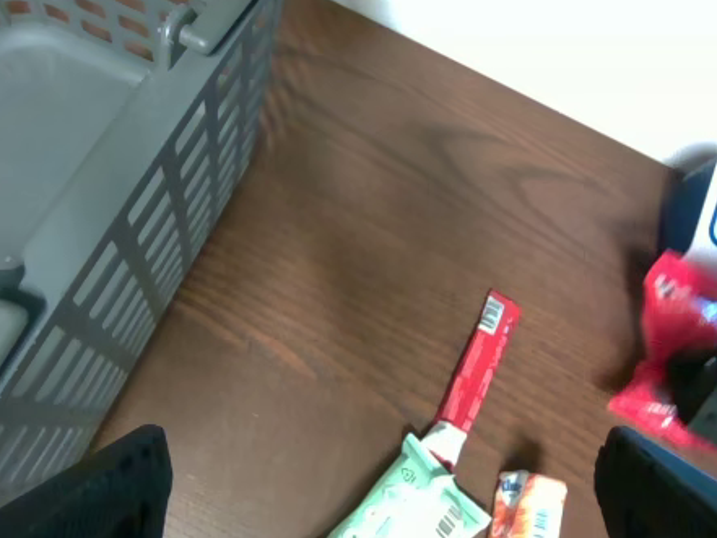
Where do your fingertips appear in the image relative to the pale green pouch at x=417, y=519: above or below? In the image, the fingertips are above the pale green pouch at x=417, y=519.
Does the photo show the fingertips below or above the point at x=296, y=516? The fingertips appear above the point at x=296, y=516 in the photo.
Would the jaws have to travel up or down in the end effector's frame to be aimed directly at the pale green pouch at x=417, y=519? The gripper should go down.
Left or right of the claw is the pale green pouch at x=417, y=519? Right!
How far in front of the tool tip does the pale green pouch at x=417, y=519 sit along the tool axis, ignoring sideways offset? 183 millimeters ahead.
